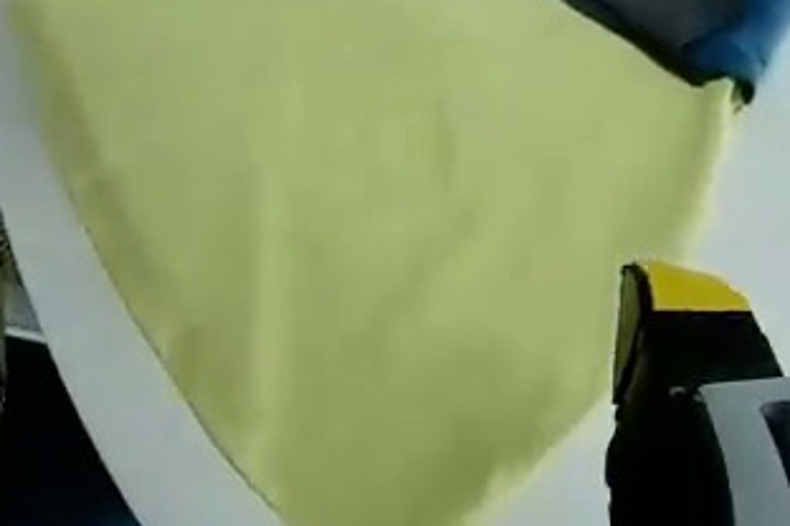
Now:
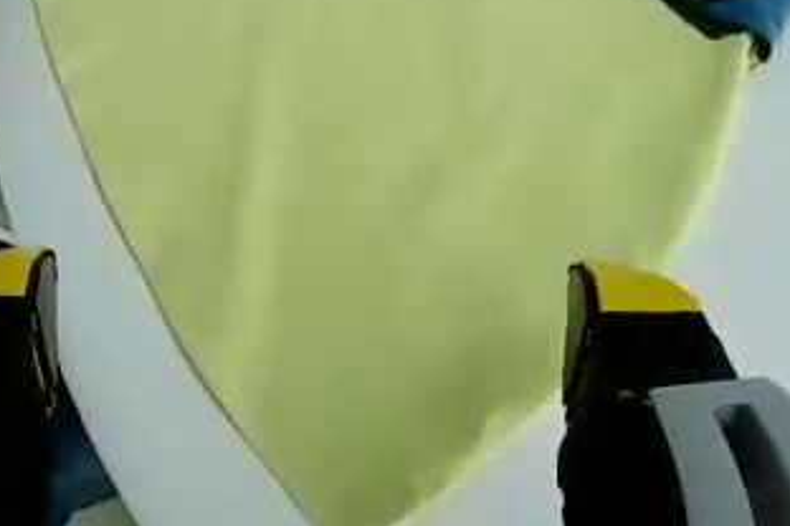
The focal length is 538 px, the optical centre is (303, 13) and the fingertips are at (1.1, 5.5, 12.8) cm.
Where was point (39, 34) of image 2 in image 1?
[47, 141]
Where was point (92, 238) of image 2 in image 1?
[119, 342]
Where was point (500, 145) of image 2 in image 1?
[488, 214]
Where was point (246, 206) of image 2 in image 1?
[256, 293]
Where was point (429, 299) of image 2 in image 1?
[431, 369]
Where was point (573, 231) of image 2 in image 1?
[565, 293]
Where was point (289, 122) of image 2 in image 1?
[289, 213]
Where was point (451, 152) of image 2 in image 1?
[443, 226]
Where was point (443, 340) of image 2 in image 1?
[446, 407]
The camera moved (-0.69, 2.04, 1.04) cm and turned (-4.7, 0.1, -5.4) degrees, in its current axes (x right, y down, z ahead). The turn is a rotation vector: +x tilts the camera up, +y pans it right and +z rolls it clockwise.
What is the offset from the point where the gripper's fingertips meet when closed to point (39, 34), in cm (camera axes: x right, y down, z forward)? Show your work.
Same point in image 1: (47, 141)
Lens distortion: too large to triangulate
Estimated depth ≈ 22.1 cm
Right of the camera ≈ -11.9 cm
Down from the camera ≈ 0.9 cm
From the fingertips = (right, down, depth) - fingertips = (-11.9, 0.9, 22.1) - (1.1, 5.5, 12.8) = (-13.0, -4.6, 9.3) cm
Between the fingers? no
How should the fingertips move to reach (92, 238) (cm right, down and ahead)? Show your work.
Same point in image 1: (119, 342)
Lens distortion: too large to triangulate
Estimated depth ≈ 15.5 cm
Right of the camera ≈ -6.9 cm
Down from the camera ≈ 7.4 cm
From the fingertips = (right, down, depth) - fingertips = (-6.9, 7.4, 15.5) - (1.1, 5.5, 12.8) = (-8.0, 1.9, 2.7) cm
Between the fingers? no
